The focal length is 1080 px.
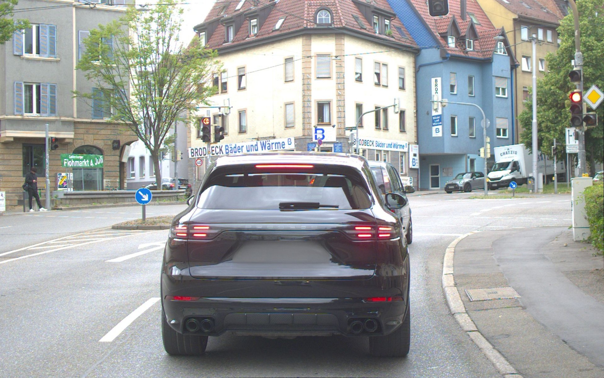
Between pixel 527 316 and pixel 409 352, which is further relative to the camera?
pixel 527 316

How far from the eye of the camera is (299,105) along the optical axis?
248 feet

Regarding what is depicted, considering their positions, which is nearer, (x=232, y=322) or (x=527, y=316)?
(x=232, y=322)

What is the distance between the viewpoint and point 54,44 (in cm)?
5939

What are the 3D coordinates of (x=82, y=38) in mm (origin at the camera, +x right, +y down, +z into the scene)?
(-12228, -8148, 60547)

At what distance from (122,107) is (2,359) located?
2170 inches

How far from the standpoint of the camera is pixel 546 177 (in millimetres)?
68308

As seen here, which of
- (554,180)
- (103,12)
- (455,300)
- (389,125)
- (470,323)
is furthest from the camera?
(389,125)

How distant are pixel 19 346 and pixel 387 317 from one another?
3433 millimetres

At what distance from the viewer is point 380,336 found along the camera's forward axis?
7.84 m

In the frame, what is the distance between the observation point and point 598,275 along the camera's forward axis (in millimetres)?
13363

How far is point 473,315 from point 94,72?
5298 cm

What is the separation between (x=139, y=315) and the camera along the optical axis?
11211mm

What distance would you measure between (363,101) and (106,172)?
27186 mm

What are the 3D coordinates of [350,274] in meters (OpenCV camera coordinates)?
(0.38, 0.66, 7.96)

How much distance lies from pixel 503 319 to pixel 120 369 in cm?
427

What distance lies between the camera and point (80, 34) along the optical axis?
60.2m

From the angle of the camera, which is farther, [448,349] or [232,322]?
[448,349]

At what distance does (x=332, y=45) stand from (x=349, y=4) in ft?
13.6

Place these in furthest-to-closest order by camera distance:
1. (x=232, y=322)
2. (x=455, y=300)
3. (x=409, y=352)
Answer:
1. (x=455, y=300)
2. (x=409, y=352)
3. (x=232, y=322)

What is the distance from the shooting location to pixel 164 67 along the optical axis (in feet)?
193

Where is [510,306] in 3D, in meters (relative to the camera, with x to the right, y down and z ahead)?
(2.23, 1.27, 11.42)

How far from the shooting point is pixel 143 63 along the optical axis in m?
54.9
